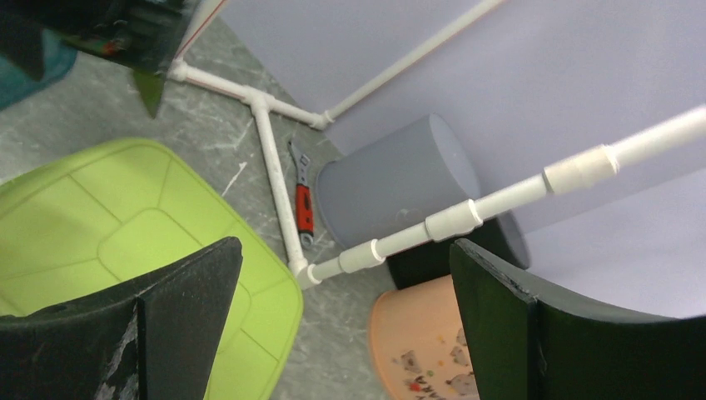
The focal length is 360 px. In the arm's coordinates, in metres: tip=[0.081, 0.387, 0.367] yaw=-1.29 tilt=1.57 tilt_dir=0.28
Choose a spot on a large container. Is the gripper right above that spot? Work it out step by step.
Large container: at (108, 226)
Going straight down, the gripper lands at: (88, 385)
Gap right in the image: about -0.056 m (as if seen from straight overhead; perspective puts the point's pixel right of the landing spot)
Gap up in the image: about 0.116 m
Image right, in the arm's axes = (cos(yaw), sin(yaw)) = (cos(-1.29), sin(-1.29)) = (0.277, -0.961)
Image up, in the arm's axes = (-sin(yaw), cos(yaw)) = (0.961, 0.277)
Move = gap right * image right + gap up * image up = -0.056 * (0.277, -0.961) + 0.116 * (0.961, 0.277) = (0.096, 0.086) m
Target = tip + move = (0.081, 0.387) + (0.096, 0.086) = (0.177, 0.473) m
Length of the move = sqrt(0.096^2 + 0.086^2) = 0.129 m
Lined up (within 0.02 m)? 0.129 >= 0.02, so no
